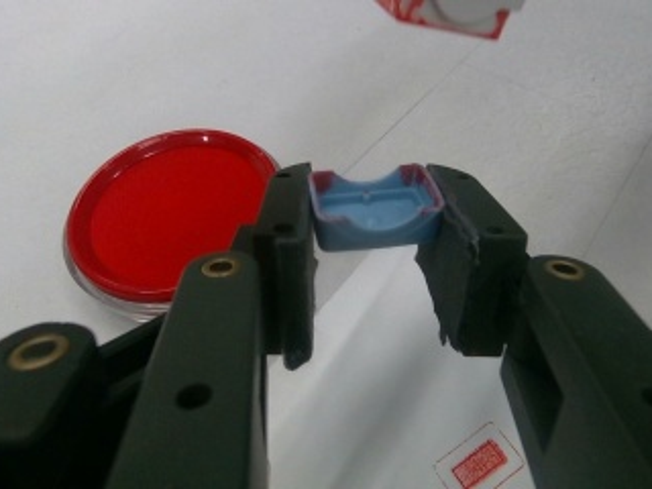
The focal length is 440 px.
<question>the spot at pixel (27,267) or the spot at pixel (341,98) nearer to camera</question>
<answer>spot at pixel (27,267)</answer>
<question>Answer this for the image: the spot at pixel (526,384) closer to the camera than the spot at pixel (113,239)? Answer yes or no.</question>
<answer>Yes</answer>
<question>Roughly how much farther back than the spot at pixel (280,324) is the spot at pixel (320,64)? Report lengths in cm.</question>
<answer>15.0</answer>
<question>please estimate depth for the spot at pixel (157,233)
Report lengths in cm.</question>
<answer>15.5</answer>
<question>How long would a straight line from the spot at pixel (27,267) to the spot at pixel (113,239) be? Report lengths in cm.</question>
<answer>4.0</answer>
